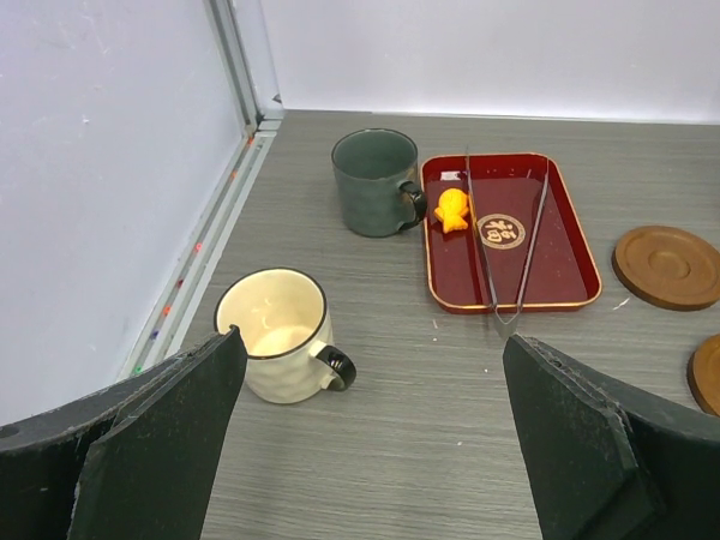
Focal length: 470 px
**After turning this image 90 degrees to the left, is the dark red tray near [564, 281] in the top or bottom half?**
top

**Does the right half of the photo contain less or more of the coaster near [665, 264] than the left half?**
more

